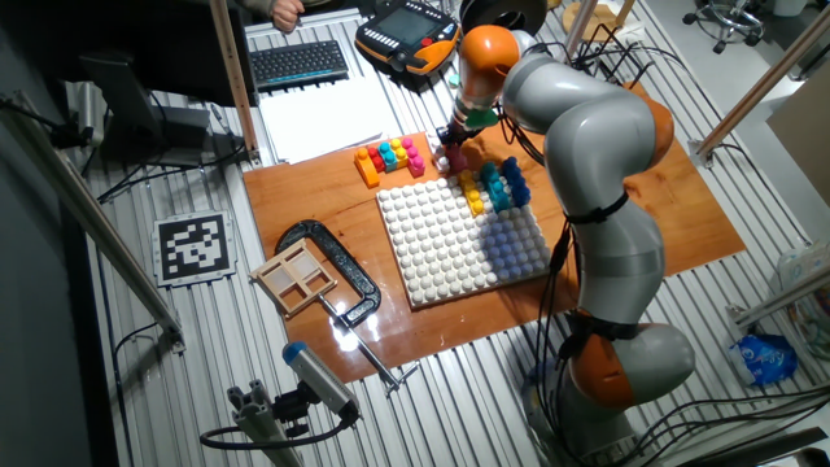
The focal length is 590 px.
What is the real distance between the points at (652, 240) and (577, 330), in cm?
19.0
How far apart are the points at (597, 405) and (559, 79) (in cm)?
55.4
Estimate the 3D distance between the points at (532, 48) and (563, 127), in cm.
38.2
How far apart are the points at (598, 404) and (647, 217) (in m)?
0.314
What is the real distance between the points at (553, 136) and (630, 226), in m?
0.185
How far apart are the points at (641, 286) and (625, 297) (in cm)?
3.0
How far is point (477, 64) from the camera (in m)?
1.184
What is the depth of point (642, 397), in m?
0.950
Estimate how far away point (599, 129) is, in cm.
88.4
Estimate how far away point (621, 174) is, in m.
0.909
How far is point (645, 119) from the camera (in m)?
0.900
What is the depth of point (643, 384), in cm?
94.6
